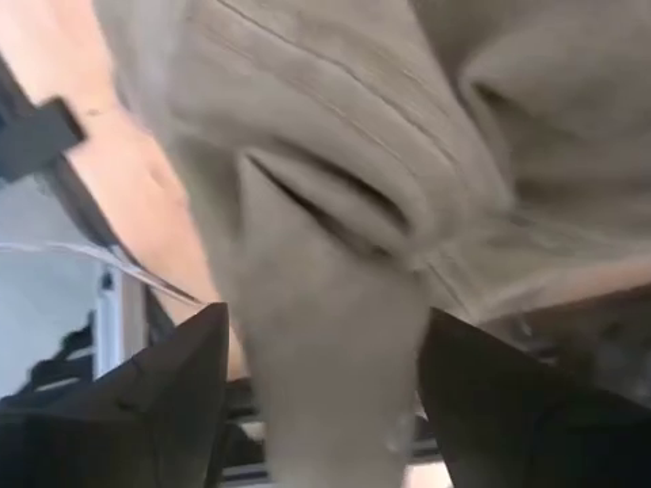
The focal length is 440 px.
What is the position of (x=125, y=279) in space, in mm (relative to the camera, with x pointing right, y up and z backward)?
(-112, -20, -235)

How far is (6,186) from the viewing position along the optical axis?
0.725 ft

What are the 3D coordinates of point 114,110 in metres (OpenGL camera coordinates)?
(-0.099, 0.063, -0.198)

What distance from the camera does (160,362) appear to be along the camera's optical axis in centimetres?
6.9

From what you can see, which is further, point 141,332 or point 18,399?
point 18,399

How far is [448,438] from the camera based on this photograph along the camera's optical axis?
88 millimetres

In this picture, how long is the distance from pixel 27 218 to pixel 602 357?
0.988ft

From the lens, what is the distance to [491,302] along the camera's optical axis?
216 millimetres

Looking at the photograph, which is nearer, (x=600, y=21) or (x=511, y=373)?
(x=511, y=373)

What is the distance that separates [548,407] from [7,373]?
1547 millimetres

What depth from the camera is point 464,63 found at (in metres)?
0.155

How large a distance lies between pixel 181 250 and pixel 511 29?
0.579 feet

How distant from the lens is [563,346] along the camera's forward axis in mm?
227

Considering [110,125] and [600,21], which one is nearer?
[600,21]

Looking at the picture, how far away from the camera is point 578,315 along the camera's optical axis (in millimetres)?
225

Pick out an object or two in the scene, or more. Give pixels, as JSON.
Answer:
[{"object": "tan hat", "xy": [365, 161]}]

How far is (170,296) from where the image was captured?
9.70 inches

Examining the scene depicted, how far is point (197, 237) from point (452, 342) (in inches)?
6.66
